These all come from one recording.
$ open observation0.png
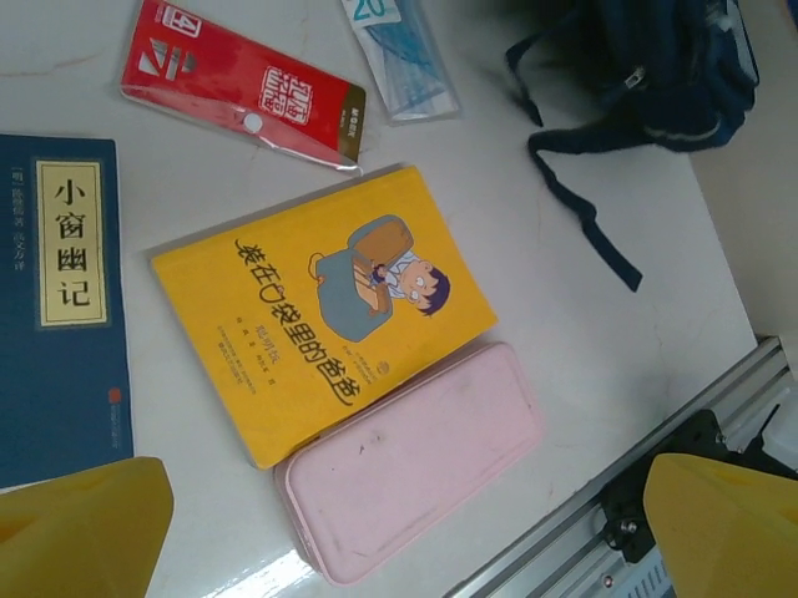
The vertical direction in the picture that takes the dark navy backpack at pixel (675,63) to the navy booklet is down.
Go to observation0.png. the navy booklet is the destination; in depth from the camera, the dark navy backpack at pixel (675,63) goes closer
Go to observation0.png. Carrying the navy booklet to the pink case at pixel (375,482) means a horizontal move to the right in the frame.
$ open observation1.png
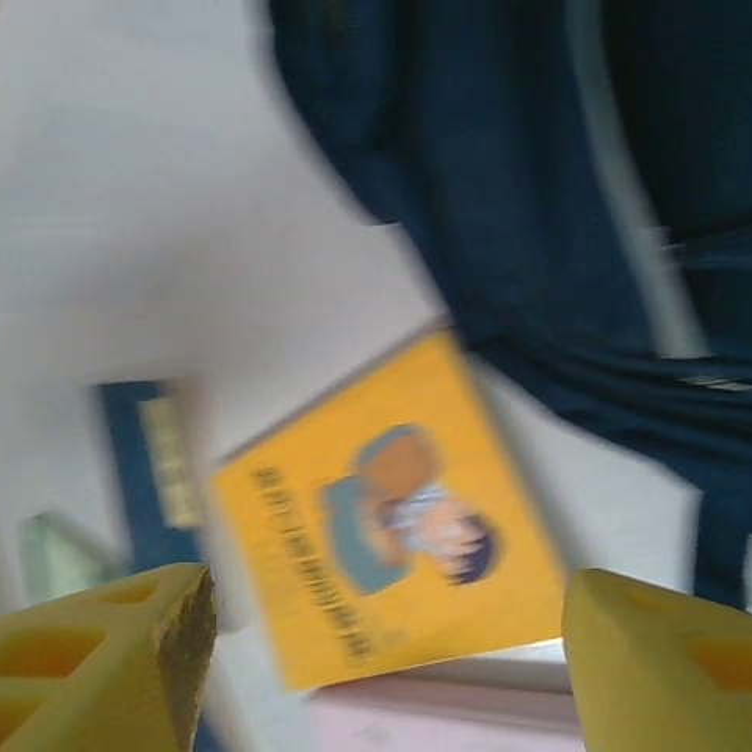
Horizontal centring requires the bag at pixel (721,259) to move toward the left.
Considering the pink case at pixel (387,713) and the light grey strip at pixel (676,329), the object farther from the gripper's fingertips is the pink case.
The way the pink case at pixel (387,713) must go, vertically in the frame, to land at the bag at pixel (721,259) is up.
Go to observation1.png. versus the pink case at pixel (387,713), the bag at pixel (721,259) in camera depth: closer
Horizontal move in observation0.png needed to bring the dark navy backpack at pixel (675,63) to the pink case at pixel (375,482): left.
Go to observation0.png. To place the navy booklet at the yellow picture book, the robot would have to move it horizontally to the right in the image.
